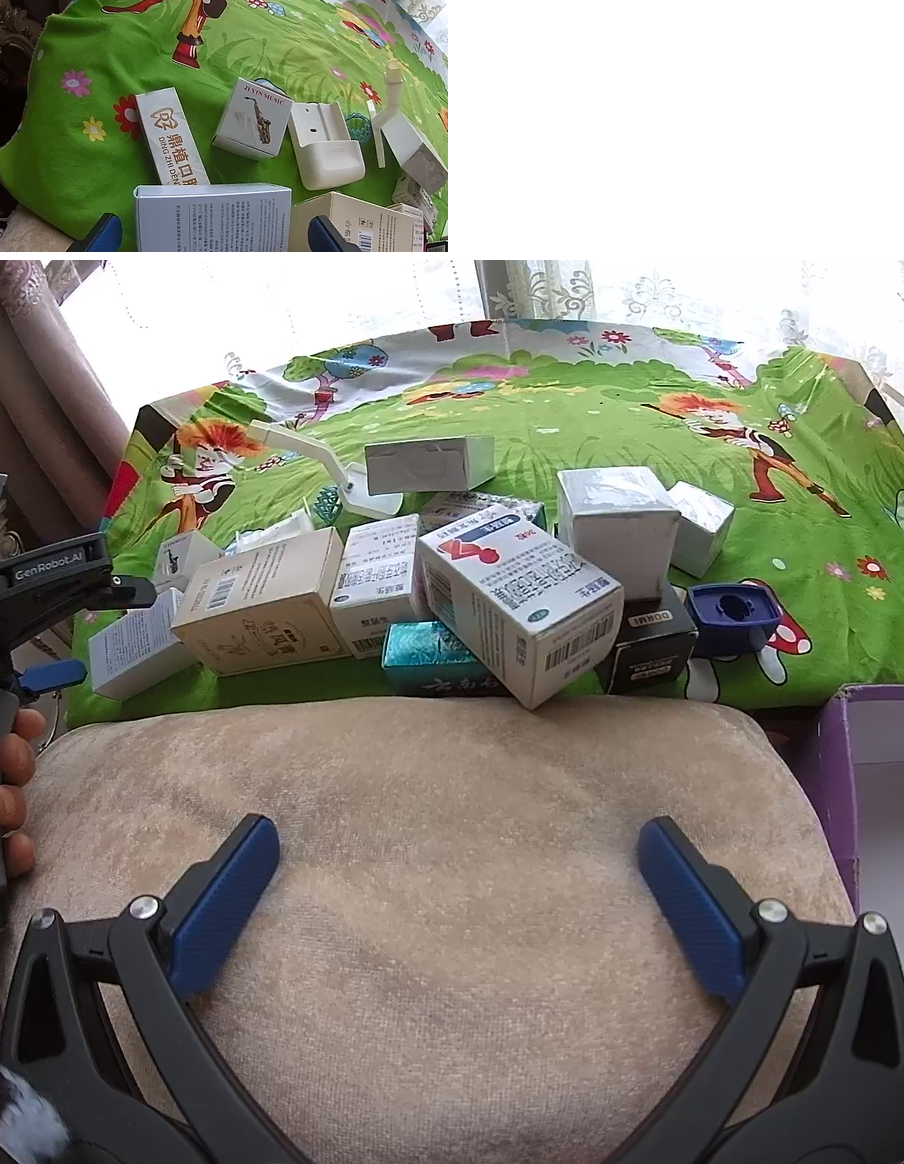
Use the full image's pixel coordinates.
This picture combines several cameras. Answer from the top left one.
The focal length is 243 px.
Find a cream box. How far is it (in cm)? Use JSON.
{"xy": [356, 232], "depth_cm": 12.3}
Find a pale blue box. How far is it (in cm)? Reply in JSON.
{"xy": [212, 228], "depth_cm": 11.5}
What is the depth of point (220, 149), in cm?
18.1
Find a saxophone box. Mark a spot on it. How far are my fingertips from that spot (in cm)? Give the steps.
Where the fingertips would meet: at (213, 210), depth ≈ 13.1 cm
Saxophone box: at (251, 123), depth ≈ 14.6 cm
Forward = object depth − fingertip depth = 14.6 − 13.1 = 1.5 cm
Right of the fingertips ≈ 2.4 cm
Down from the fingertips ≈ -4.9 cm
Distance = √(forward² + right² + down²) = √(1.5² + 2.4² + (-4.9)²) = 5.7 cm
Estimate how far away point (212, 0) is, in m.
0.262
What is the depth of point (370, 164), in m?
0.214
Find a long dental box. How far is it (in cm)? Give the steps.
Pixel: (171, 137)
Edge pixels: (149, 148), (191, 133)
Span in the image = √((191 − 149)² + (148 − 133)²) = 45 px
True span ≈ 3.0 cm
Distance = focal length × true span ÷ span in the image = 243 × 3.0 ÷ 45 = 16.2 cm
